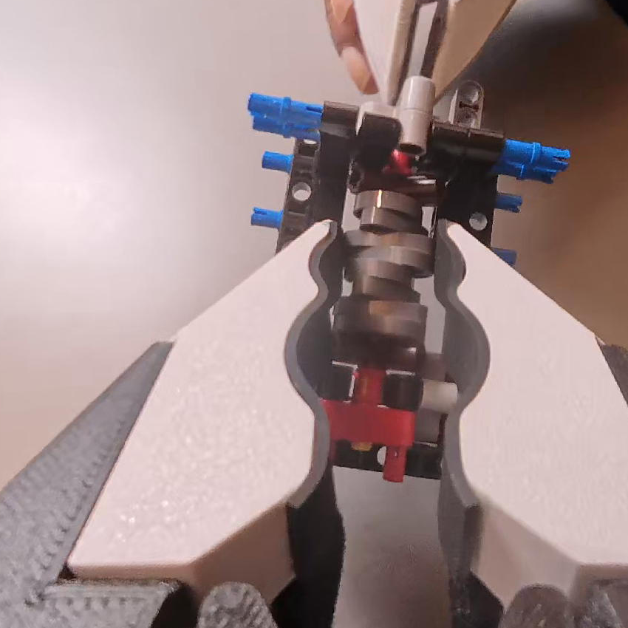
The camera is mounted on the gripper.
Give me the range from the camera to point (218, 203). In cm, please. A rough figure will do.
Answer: 23 centimeters
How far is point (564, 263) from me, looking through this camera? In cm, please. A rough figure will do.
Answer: 22 centimeters
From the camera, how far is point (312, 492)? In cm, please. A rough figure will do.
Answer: 7 centimeters
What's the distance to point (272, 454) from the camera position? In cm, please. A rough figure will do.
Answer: 8 centimeters
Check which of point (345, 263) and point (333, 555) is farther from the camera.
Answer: point (333, 555)
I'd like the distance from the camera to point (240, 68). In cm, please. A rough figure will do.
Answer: 27 centimeters
